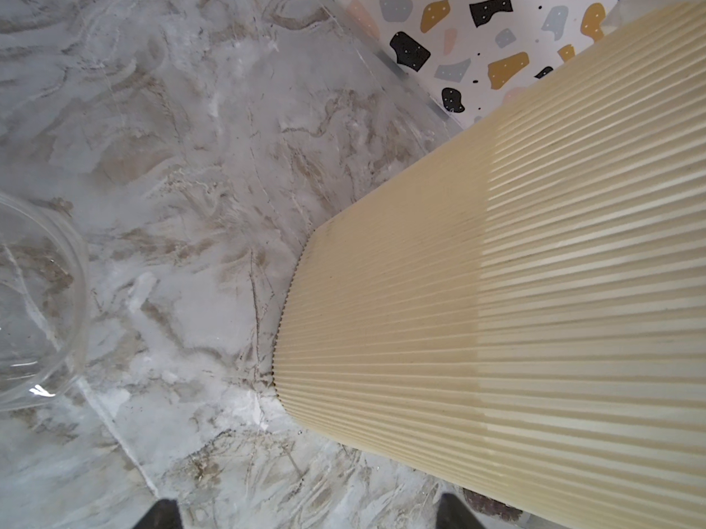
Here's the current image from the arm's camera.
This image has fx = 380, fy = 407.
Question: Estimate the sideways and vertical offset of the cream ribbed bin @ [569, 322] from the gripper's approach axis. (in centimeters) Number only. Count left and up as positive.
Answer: (-9.2, 2.2)

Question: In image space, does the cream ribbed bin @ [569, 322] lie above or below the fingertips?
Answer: above

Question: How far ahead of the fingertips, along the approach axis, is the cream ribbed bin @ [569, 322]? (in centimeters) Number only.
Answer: 5.4

